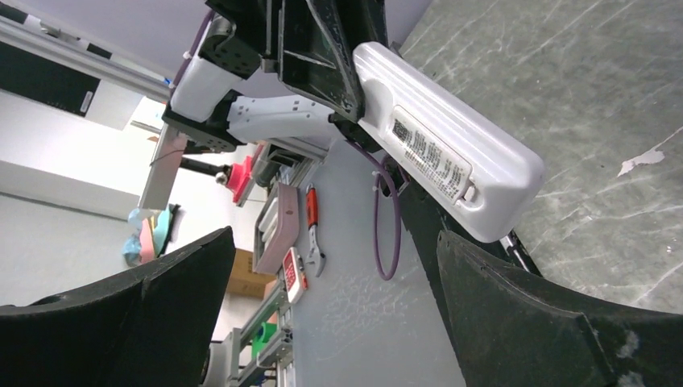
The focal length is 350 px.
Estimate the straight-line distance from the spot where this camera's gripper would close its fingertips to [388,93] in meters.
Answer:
0.083

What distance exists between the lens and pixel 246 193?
1.416 m

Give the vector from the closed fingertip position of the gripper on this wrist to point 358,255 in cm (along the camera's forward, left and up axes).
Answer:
(44.6, -2.3, -9.0)

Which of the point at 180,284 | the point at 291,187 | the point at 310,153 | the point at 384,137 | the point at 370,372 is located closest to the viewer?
the point at 180,284

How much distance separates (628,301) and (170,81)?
0.821 m

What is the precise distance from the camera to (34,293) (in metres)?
2.511

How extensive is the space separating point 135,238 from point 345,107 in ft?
10.959

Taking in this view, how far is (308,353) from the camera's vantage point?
25.19 inches

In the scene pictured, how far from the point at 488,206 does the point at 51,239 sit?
3601 mm

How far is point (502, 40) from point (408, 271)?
1.090 ft

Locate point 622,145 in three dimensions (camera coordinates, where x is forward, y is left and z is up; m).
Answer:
(0.298, -0.237, 0.040)

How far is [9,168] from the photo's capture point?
9.023 feet

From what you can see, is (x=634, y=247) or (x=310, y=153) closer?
(x=634, y=247)

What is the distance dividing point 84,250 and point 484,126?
3529 mm

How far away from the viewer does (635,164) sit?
284 millimetres

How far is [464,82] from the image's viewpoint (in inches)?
19.77

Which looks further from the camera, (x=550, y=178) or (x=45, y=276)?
(x=45, y=276)

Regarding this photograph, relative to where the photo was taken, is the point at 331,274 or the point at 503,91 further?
the point at 331,274

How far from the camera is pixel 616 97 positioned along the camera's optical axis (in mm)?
314

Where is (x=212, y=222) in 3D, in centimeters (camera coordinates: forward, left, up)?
(302.9, 117.8, -27.0)

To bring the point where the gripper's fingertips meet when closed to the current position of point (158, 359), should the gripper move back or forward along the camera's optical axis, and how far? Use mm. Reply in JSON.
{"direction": "back", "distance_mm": 60}

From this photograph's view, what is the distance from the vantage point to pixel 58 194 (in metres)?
2.973

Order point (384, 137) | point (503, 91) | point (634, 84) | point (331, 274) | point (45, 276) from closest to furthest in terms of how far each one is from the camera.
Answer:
point (384, 137)
point (634, 84)
point (503, 91)
point (331, 274)
point (45, 276)

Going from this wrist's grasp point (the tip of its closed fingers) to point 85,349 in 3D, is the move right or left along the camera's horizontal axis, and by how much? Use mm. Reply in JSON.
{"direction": "left", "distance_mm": 44}

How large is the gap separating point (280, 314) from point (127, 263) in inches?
105.48

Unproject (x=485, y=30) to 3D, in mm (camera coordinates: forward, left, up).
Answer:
(498, -197, 231)

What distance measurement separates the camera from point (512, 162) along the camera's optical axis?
0.456 feet
